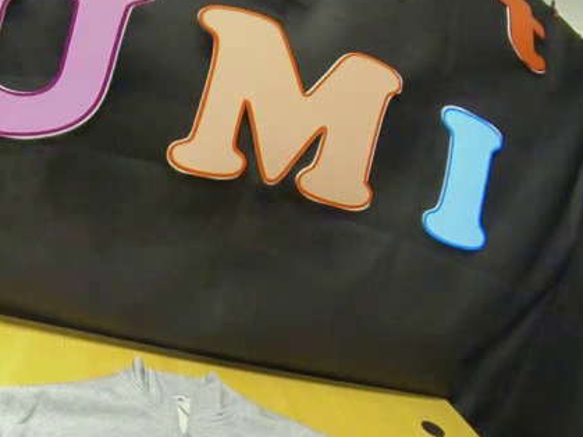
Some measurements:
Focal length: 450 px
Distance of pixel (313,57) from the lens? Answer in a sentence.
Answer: The photo places pixel (313,57) at a depth of 24.5 in.
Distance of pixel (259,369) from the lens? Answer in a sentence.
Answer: The photo places pixel (259,369) at a depth of 28.2 in.
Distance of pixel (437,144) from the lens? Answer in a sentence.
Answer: The photo places pixel (437,144) at a depth of 28.2 in.
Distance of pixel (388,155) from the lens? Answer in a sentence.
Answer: The photo places pixel (388,155) at a depth of 27.3 in.
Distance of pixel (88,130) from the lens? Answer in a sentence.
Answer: The photo places pixel (88,130) at a depth of 21.6 in.
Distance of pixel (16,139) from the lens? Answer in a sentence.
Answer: The photo places pixel (16,139) at a depth of 20.5 in.
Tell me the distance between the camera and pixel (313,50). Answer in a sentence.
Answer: Relative to the camera, pixel (313,50) sits at a depth of 24.4 in.
